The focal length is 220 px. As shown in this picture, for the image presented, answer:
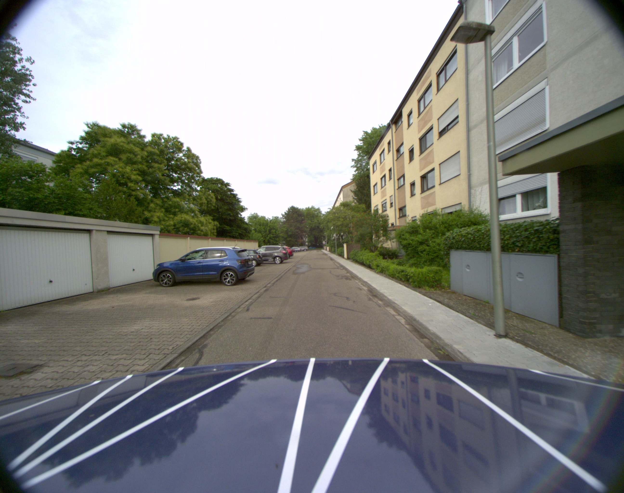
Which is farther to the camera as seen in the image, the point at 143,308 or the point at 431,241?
the point at 431,241

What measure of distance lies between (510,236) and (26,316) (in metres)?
11.6

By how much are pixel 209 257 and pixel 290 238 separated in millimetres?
66904

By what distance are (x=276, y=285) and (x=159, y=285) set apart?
15.3 ft

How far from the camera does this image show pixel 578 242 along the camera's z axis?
2824 mm

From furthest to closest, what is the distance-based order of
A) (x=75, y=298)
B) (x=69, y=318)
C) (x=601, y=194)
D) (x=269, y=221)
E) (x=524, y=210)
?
(x=269, y=221)
(x=524, y=210)
(x=75, y=298)
(x=69, y=318)
(x=601, y=194)

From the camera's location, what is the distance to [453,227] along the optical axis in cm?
840

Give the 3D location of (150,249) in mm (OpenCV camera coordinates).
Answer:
(-8033, 42, 10813)

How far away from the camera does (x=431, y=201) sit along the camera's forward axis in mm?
14395

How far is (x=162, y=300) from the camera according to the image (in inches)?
287

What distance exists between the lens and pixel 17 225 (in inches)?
233

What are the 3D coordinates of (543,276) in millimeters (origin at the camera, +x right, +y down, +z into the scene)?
(3555, 427, 3385)

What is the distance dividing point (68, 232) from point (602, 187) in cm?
1236

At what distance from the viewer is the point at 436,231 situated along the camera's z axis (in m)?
8.98

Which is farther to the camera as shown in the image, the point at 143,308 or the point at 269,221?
the point at 269,221

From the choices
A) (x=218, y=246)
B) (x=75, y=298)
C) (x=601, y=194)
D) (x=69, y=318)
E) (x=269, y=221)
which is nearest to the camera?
(x=601, y=194)

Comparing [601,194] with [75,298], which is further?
[75,298]

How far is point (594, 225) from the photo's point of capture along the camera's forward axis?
9.03 ft

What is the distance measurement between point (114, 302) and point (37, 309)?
5.79 feet

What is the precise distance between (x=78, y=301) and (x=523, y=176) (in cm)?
1173

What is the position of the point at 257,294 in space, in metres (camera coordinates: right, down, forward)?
(-1.97, 1.62, 7.78)

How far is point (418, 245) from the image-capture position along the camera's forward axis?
29.8 feet

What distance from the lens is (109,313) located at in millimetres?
5936
